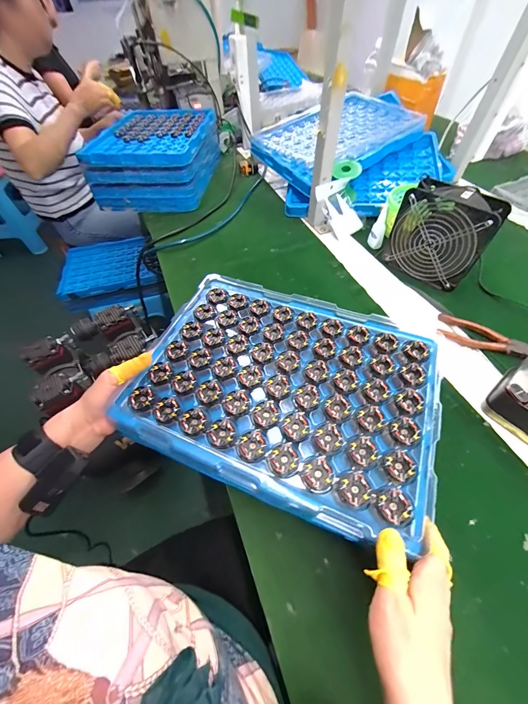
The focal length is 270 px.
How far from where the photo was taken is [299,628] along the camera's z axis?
10.57 inches

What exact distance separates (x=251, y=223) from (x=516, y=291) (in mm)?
567

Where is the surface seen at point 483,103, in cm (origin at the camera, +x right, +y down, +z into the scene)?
(48.9, -55.3, 60.8)

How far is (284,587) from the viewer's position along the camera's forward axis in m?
0.289

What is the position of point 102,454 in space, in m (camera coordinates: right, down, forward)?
(-0.520, 0.330, 0.882)

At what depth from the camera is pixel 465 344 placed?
44.1cm

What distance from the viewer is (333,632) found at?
264 millimetres

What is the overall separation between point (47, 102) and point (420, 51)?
1109 millimetres

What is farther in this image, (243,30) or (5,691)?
(243,30)

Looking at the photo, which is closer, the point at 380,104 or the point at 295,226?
the point at 295,226

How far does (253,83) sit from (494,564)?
1.112 meters

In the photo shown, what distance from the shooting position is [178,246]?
24.46 inches

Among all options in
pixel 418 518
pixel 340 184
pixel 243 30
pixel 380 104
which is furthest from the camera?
pixel 380 104

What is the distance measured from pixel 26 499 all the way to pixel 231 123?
1.137 metres

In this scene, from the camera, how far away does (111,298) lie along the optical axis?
920 millimetres

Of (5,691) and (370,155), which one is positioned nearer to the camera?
(5,691)

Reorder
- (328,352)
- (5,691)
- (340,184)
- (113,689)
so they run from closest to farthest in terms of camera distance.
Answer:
1. (5,691)
2. (113,689)
3. (328,352)
4. (340,184)

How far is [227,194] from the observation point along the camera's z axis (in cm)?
73.2

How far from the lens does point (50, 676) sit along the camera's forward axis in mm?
155

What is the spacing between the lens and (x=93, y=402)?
33.2cm

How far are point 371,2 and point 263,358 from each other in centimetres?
119.9

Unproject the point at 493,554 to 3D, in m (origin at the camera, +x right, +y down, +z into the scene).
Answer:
(0.248, 0.219, 0.295)

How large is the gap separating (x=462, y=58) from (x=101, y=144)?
7.342 ft
